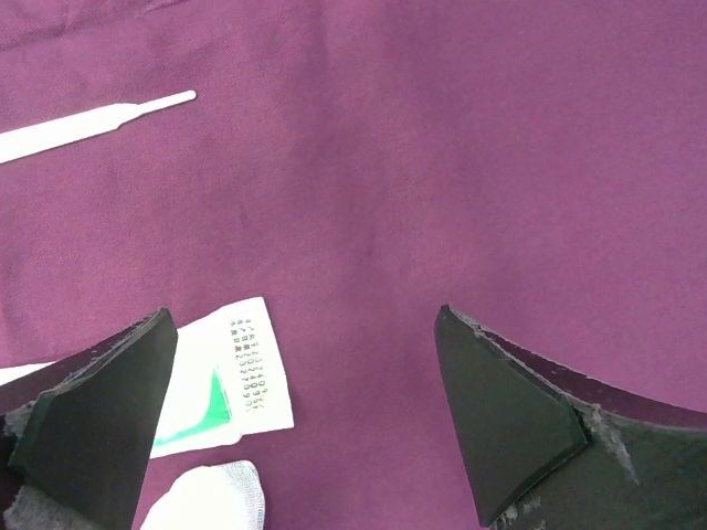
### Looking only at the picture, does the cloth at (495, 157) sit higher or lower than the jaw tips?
higher

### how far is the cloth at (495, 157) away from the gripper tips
5.1 in

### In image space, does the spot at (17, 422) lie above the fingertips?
no

